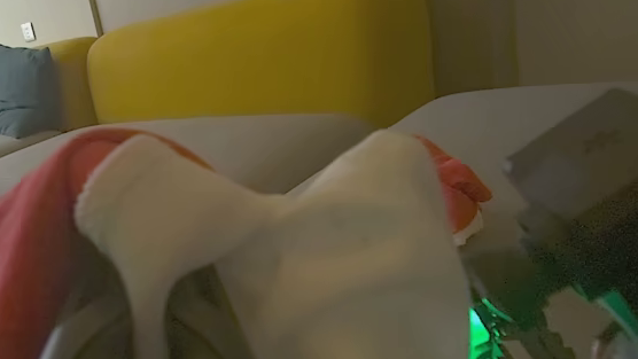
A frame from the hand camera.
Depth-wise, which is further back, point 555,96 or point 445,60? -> Point 445,60.
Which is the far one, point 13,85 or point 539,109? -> Point 13,85.
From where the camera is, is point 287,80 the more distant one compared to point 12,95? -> No.
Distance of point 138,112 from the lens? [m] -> 1.76 meters.
